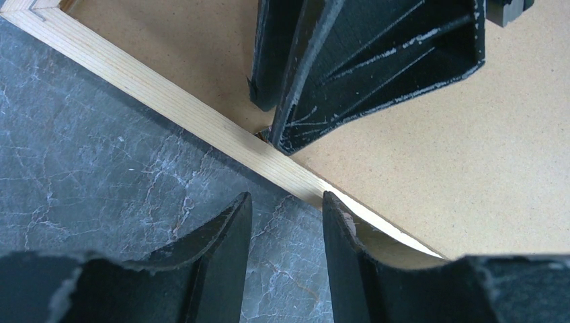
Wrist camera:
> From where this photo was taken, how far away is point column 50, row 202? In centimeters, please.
About 13.8 cm
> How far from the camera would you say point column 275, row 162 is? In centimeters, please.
About 14.4 cm
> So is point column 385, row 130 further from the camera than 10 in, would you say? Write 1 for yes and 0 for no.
0
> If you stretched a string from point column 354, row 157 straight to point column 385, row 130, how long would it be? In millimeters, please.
About 25 mm
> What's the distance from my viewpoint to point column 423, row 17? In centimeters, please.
About 8.7 cm
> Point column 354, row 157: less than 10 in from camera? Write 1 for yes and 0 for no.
1
